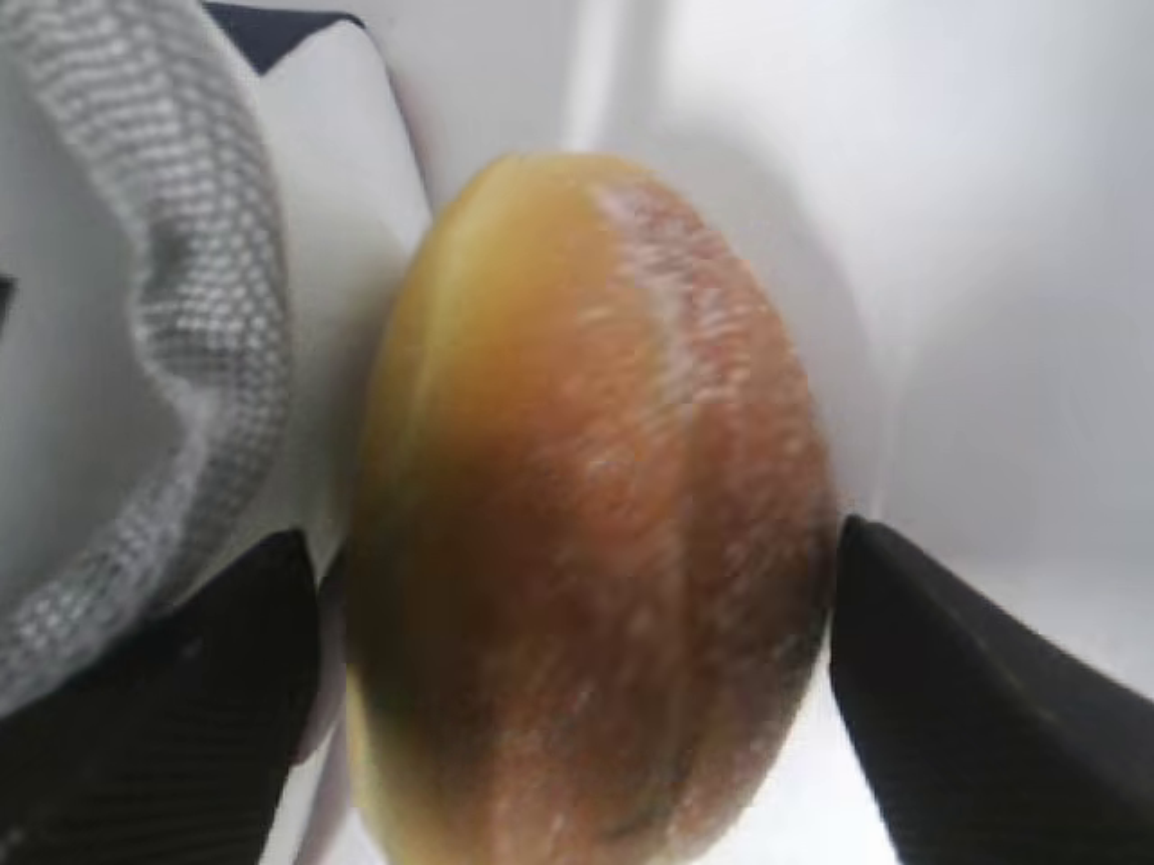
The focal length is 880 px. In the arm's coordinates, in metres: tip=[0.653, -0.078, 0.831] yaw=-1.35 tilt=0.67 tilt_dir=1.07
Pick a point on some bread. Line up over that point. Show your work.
Bread: at (595, 541)
Spot straight below the gripper: (572, 585)
Offset right in the picture ≈ 0.015 m
Offset up in the picture ≈ 0.010 m
Picture right, in the arm's axes = (cos(yaw), sin(yaw)) = (cos(-1.35), sin(-1.35)) = (0.219, -0.976)
Picture up, in the arm's axes = (-sin(yaw), cos(yaw)) = (0.976, 0.219)
Move = offset right · picture right + offset up · picture up = 0.015 · (0.219, -0.976) + 0.010 · (0.976, 0.219) = (0.013, -0.012) m
Goal = tip + move = (0.653, -0.078) + (0.013, -0.012) = (0.666, -0.090) m
Length of the move = √(0.013² + (-0.012)²) = 0.018 m
Already lined up (within 0.02 m)? 0.018 < 0.02, so yes
